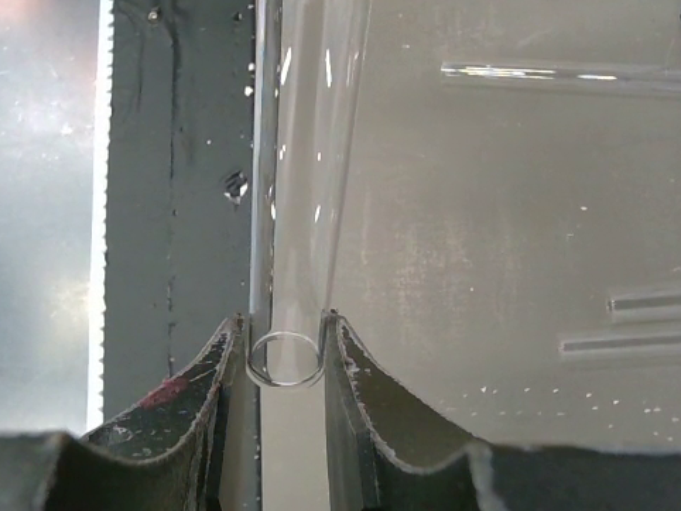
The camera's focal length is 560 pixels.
Query: Compared with the spot at pixel (424, 148), is the spot at pixel (16, 309) farther from the camera? Return a boolean.
Result: True
Query: Please report the distance between the lens and the spot at pixel (23, 469). I need it in cm.
Result: 3
Query: Not the pixel distance, the real one: how far is the spot at pixel (472, 386) from the spot at pixel (409, 429) in cm?
Result: 24
Query: Farther one, the spot at pixel (472, 386) or the spot at pixel (409, 429)?
Result: spot at pixel (472, 386)
Query: Find the distance between the spot at pixel (609, 309) and the camera. I need it in cm.
Result: 30
Query: The spot at pixel (512, 50) — depth in cm?
Result: 33
Query: Next, the distance between the spot at pixel (23, 469) and the spot at pixel (512, 50). I need it in cm.
Result: 34
Query: How long would a straight line from the spot at pixel (424, 148) to the spot at pixel (609, 309) be in cm?
Result: 13
